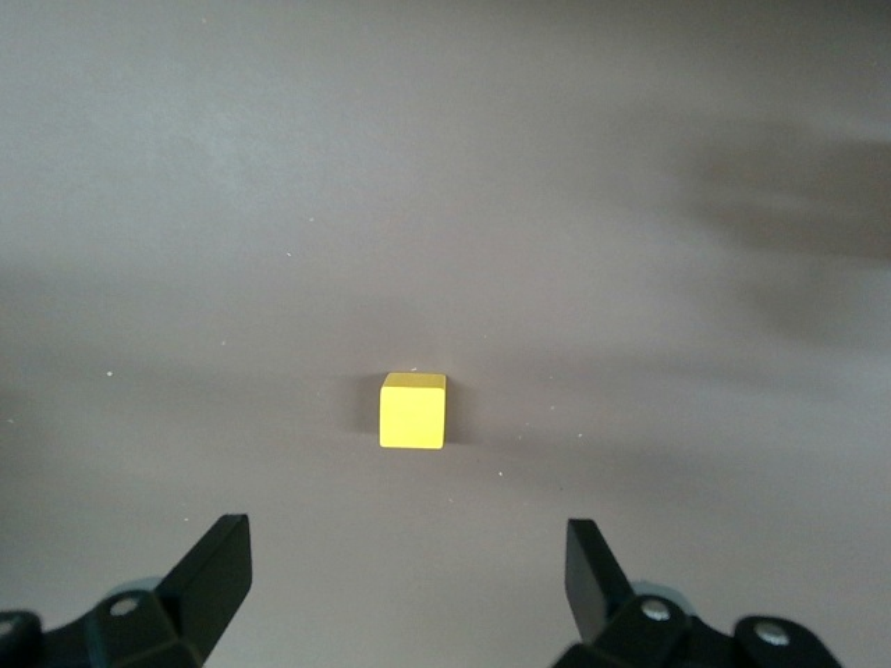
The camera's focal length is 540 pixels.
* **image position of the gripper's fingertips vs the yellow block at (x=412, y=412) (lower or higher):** lower
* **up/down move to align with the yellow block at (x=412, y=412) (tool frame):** down 2.9cm
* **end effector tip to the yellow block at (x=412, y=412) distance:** 25.4cm
